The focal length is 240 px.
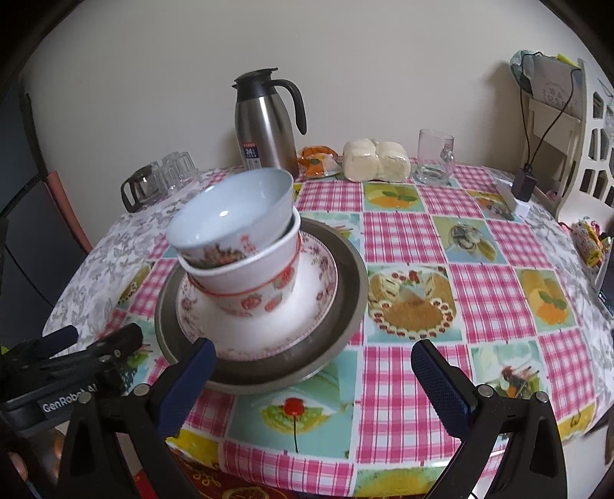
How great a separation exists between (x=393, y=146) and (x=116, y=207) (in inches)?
47.39

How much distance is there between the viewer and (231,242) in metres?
0.142

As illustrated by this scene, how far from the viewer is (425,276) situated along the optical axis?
28.8 centimetres

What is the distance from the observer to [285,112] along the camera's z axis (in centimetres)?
42.3

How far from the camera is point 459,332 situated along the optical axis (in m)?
0.226

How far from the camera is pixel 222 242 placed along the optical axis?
0.456 feet

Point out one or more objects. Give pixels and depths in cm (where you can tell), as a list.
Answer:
- bowls (238,245): 14.7 cm
- clear glass mug (433,157)
- floral plate (307,311): 23.3 cm
- dull grey metal tray (345,306): 21.2 cm
- steel jug (267,123): 41.0 cm

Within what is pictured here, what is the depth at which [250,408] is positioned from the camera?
0.197 metres

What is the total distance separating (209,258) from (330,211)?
29.6 centimetres

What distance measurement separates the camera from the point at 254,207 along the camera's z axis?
0.221 m

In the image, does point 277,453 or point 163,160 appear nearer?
point 277,453

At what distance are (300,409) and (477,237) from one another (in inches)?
14.72

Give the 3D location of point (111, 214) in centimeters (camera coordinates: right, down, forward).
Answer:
(-103.3, -29.1, 87.1)

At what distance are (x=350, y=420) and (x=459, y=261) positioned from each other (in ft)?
0.859

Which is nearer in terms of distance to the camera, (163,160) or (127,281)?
(127,281)

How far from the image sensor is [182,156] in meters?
0.576

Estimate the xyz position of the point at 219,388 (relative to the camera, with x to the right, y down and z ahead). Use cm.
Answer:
(-7.3, 9.4, 16.1)

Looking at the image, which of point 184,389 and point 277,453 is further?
point 277,453
